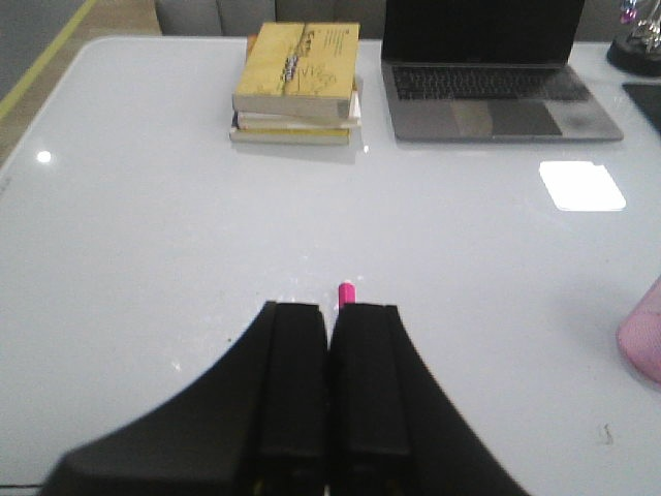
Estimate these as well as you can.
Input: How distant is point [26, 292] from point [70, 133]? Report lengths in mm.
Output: Around 253 mm.
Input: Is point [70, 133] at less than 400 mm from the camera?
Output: Nope.
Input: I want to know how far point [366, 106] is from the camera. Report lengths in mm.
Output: Around 714 mm.
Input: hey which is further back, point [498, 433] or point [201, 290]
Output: Point [201, 290].
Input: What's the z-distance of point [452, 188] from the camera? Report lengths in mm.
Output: Around 598 mm.
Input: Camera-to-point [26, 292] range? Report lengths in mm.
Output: Around 477 mm.
